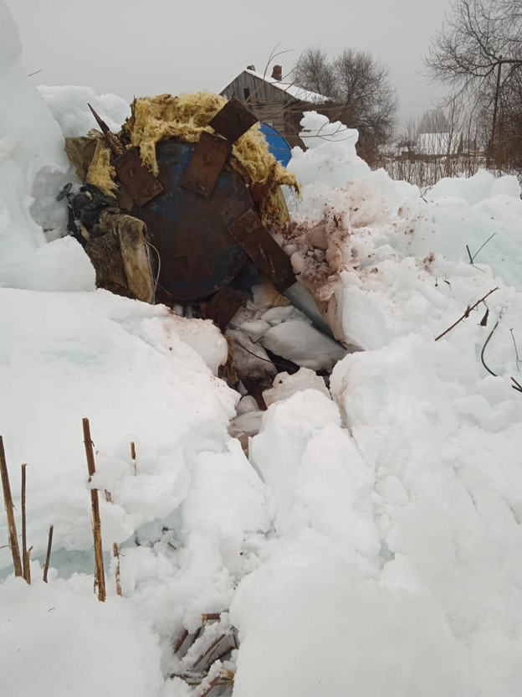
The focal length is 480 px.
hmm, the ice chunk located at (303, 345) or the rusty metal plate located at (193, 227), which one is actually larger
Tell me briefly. The rusty metal plate comes out bigger.
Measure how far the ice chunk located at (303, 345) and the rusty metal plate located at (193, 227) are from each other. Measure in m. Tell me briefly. Roughly 0.63 metres in a straight line.
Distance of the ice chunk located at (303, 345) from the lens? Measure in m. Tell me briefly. 1.83 metres.
